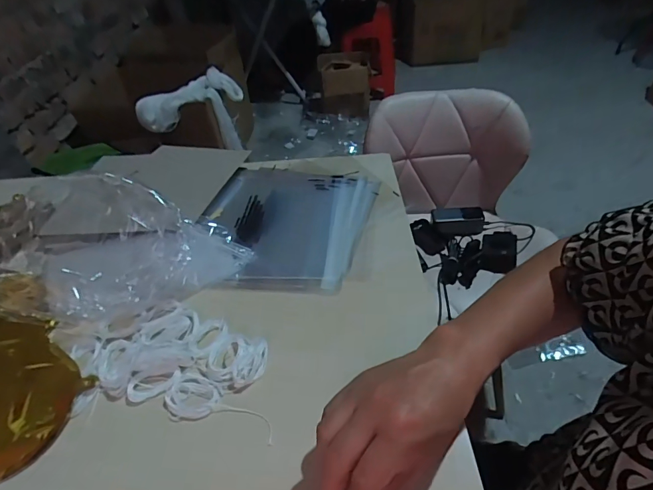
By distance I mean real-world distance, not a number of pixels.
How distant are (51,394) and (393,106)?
0.886 metres

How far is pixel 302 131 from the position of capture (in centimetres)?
243.7

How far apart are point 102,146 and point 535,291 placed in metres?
1.517

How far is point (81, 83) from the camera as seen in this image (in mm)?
1558

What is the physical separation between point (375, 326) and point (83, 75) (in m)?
1.685

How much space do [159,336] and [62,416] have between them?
0.315 feet

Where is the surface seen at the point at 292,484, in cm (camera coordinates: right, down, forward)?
(-2.5, 18.3, 30.5)

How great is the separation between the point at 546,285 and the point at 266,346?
27.1cm

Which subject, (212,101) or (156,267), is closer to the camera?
(156,267)

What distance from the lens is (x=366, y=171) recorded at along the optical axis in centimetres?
61.1

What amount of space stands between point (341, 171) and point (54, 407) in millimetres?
446

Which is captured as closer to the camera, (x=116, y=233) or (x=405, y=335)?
(x=405, y=335)

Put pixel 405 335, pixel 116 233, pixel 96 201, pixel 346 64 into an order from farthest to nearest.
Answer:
pixel 346 64
pixel 116 233
pixel 96 201
pixel 405 335

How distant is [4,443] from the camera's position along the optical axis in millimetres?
349

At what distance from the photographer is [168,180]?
65.9 cm

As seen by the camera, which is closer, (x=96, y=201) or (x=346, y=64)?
(x=96, y=201)

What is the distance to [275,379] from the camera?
37.0cm

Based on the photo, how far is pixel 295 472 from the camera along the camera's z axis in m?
0.311

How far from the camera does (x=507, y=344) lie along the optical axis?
1.019ft

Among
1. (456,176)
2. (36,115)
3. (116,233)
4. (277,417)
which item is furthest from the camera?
(36,115)

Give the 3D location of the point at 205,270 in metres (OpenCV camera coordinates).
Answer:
(-0.138, 0.030, 0.470)

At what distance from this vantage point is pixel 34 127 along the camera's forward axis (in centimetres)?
140.5

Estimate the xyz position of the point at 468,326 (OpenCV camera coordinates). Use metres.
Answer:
(0.117, 0.067, 0.317)
